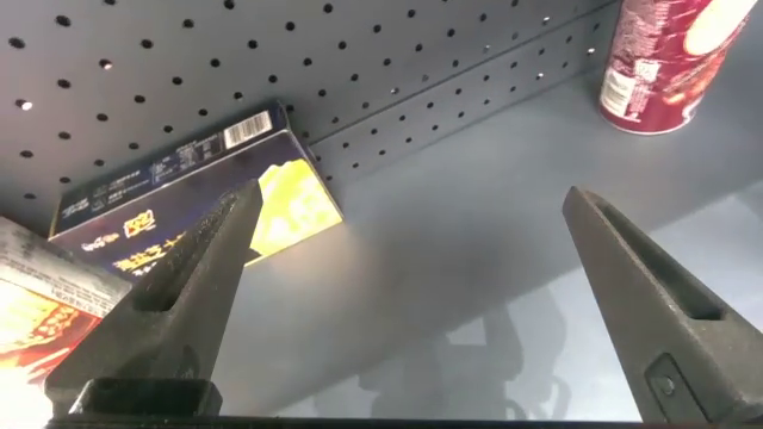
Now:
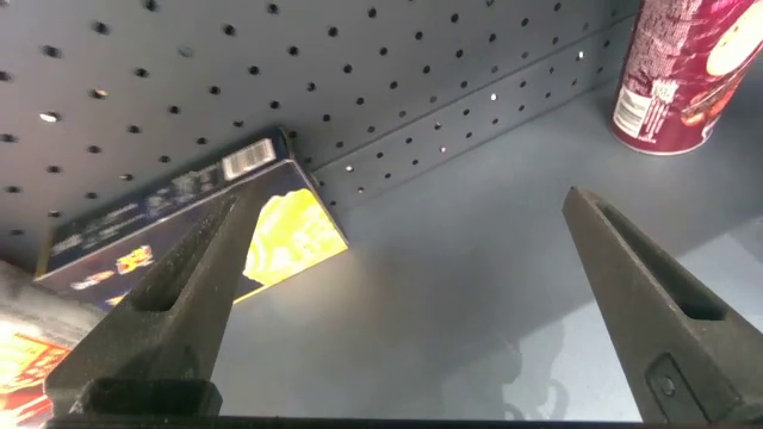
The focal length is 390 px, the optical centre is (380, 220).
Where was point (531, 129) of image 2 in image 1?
[522, 110]
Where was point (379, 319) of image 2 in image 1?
[371, 288]
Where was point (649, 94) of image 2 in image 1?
[633, 74]
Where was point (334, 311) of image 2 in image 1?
[328, 280]
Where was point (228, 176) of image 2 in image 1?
[228, 145]
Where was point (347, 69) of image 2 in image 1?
[342, 46]
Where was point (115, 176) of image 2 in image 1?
[122, 145]
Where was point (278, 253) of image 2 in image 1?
[275, 223]
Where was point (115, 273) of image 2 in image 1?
[121, 236]
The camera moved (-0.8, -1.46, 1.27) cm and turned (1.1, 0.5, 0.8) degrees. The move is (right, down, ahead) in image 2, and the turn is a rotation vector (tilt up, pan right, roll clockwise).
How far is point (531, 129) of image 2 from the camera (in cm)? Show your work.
In image 1: (522, 110)
Lens distortion: small
Corrected for the turn = (522, 110) rotated by (-1.1, -0.5, -0.8) degrees = (516, 116)
Shift in x = 516 - 531 = -15 px
Pixels from centre = 516 - 380 = 136 px
Depth = (focal length × move right - pixels from centre × move ahead) / shift = (390 × (-0.8) - 136 × 1.27) / (-15) = (-312 - 172.72) / (-15) = -484.72 / (-15) = 32.3 cm
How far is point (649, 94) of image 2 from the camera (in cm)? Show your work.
In image 1: (633, 74)
Lens distortion: small
Corrected for the turn = (633, 74) rotated by (-1.1, -0.5, -0.8) degrees = (624, 80)
Shift in x = 624 - 649 = -25 px
Pixels from centre = 624 - 380 = 244 px
Depth = (focal length × move right - pixels from centre × move ahead) / shift = (390 × (-0.8) - 244 × 1.27) / (-25) = (-312 - 309.88) / (-25) = -621.88 / (-25) = 24.9 cm
